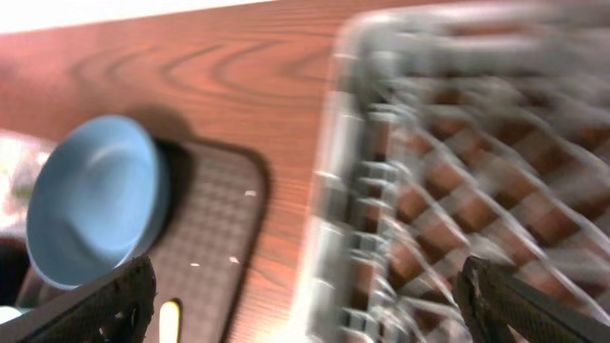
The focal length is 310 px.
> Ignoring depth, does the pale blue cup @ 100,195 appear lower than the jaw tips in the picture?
no
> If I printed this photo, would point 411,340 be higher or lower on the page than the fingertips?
lower
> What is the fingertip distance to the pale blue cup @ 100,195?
16.4 inches
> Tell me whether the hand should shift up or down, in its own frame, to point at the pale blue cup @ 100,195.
down
